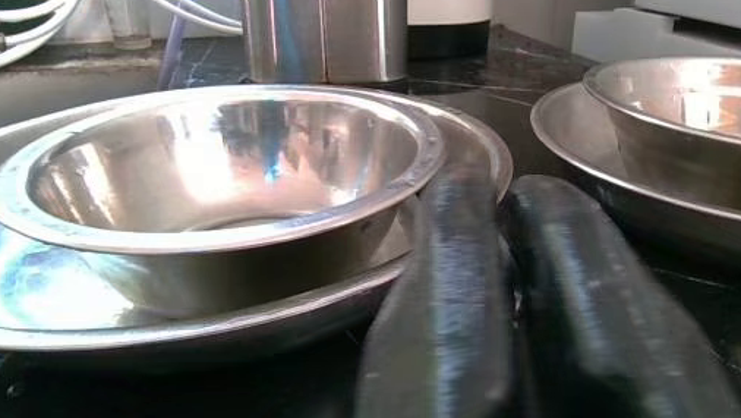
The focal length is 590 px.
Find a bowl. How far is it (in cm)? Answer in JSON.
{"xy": [243, 181], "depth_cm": 21.3}
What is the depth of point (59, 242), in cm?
12.6
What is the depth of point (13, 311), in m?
0.153
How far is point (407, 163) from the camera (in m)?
0.187
